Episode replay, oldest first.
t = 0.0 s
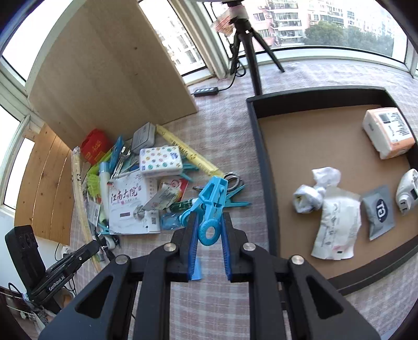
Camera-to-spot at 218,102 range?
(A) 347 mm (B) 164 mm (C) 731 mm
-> (A) 347 mm
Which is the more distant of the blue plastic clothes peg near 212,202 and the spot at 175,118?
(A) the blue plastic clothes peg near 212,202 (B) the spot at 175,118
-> (B) the spot at 175,118
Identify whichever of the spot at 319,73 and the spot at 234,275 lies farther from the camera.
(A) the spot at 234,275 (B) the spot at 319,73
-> (B) the spot at 319,73
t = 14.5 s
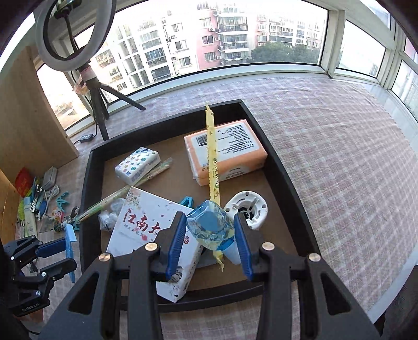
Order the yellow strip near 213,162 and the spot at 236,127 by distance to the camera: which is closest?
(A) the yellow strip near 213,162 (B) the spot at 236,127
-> (A) the yellow strip near 213,162
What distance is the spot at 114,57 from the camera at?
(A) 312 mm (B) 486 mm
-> (A) 312 mm
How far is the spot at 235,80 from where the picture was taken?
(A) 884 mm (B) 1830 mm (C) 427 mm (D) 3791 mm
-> (C) 427 mm
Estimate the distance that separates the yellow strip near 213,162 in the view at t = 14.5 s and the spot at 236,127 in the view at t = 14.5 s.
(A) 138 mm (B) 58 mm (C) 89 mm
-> (C) 89 mm
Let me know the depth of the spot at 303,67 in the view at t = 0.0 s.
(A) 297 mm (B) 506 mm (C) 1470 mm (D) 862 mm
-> (A) 297 mm
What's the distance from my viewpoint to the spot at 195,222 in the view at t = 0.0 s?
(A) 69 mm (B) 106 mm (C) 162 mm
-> (B) 106 mm
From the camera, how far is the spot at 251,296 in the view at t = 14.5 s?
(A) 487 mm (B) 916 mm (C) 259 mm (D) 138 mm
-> (D) 138 mm
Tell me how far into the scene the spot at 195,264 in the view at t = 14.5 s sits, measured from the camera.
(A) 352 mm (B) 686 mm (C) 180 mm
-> (C) 180 mm
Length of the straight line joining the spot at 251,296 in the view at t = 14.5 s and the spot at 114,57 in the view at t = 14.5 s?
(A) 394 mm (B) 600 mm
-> (B) 600 mm
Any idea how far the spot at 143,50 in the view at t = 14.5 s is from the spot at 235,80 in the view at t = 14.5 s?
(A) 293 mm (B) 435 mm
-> (A) 293 mm
